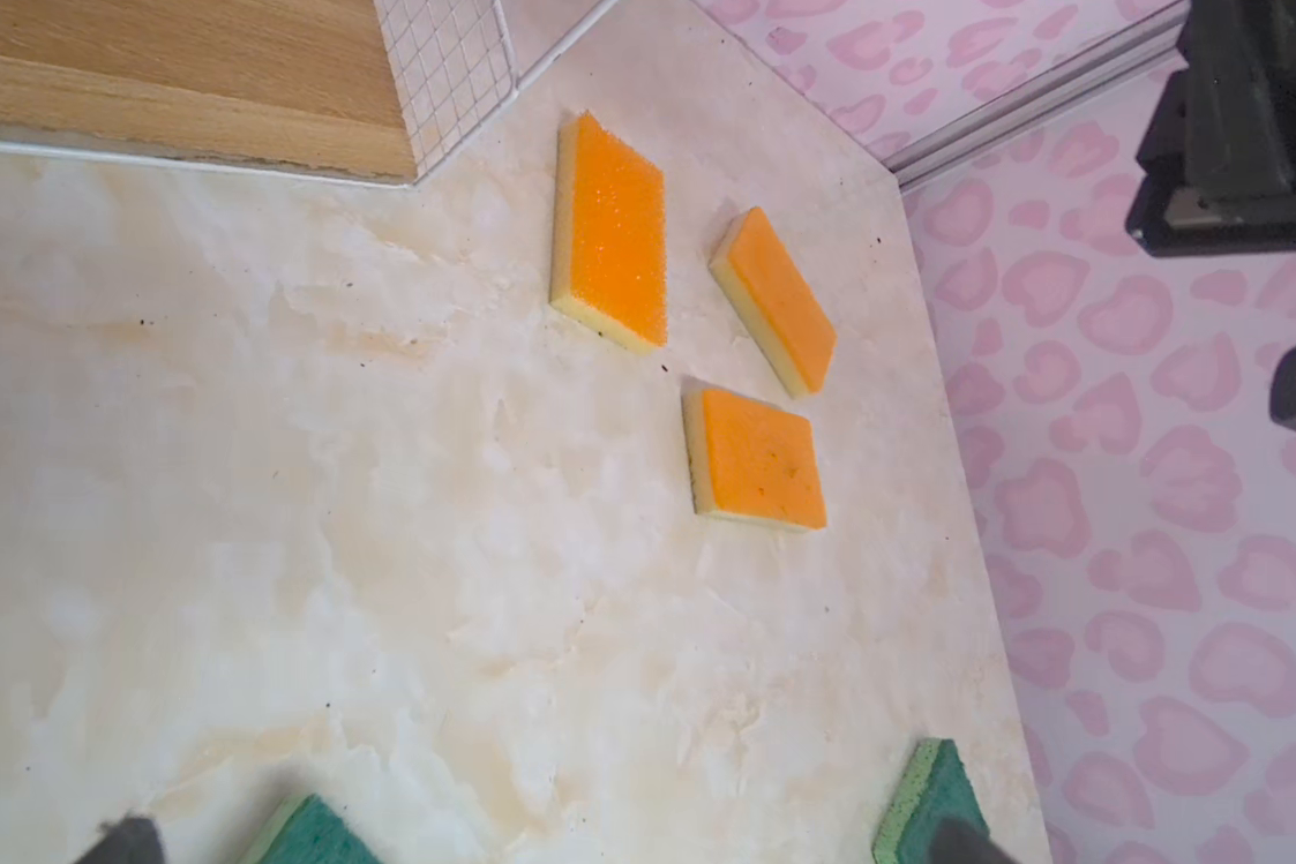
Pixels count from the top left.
Longest visible extent of the orange sponge at <607, 240>? (in cm) Roughly is fine. Answer in JSON. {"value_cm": 12}
what is distance of the orange sponge at <607, 240> to the camera
(in cm) Roughly is fine. Answer in JSON. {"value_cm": 42}
